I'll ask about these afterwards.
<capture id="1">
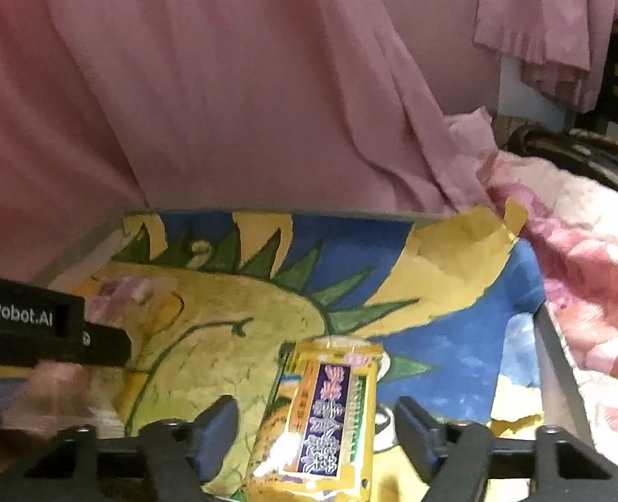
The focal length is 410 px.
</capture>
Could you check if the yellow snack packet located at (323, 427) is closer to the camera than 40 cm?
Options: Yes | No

Yes

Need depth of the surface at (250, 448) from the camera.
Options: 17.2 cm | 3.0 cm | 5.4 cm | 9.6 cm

17.2 cm

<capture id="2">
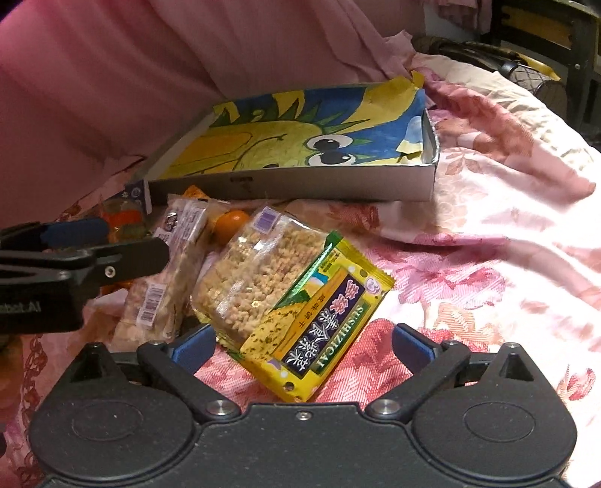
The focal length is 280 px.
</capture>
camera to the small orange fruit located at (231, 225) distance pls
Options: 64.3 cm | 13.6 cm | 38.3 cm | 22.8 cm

22.8 cm

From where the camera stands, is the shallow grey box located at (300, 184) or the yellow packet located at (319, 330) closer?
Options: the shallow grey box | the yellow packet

the yellow packet

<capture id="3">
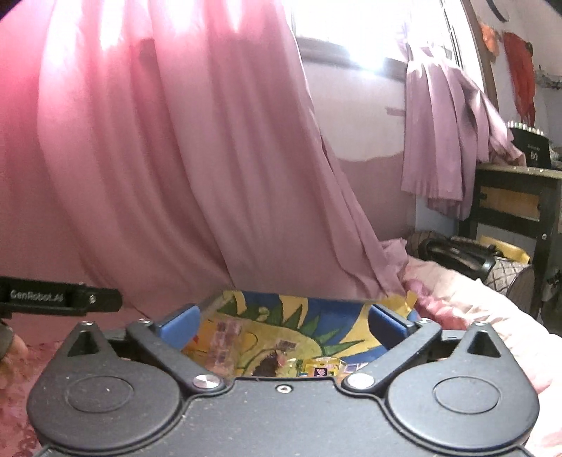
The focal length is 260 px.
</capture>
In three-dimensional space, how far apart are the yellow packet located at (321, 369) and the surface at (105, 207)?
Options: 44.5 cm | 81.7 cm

44.5 cm

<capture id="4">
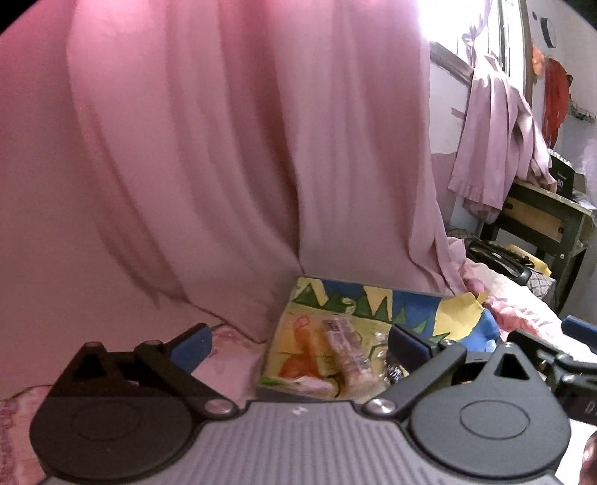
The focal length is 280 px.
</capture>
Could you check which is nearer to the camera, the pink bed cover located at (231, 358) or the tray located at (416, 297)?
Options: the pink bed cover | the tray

the pink bed cover

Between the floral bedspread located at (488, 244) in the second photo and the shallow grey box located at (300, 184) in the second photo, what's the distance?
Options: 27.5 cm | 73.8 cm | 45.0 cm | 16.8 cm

16.8 cm

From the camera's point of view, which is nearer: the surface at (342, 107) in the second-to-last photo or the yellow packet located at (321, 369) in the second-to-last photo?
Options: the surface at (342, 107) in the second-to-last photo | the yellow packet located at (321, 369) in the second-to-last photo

the yellow packet located at (321, 369) in the second-to-last photo

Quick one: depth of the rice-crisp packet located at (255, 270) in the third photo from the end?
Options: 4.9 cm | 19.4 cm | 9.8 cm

19.4 cm

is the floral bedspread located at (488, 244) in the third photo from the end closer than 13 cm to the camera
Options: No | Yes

No

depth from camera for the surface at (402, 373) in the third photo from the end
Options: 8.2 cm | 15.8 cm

15.8 cm

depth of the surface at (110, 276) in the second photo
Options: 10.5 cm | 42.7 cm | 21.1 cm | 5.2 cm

10.5 cm

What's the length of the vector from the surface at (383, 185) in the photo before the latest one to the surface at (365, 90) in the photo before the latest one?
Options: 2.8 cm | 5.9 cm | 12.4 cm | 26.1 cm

26.1 cm

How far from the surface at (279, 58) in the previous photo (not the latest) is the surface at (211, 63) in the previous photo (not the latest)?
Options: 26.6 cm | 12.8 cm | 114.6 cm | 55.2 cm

12.8 cm

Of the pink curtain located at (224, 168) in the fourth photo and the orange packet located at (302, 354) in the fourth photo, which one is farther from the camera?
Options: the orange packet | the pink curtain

the pink curtain

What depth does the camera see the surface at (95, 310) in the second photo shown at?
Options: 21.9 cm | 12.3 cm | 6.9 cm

21.9 cm

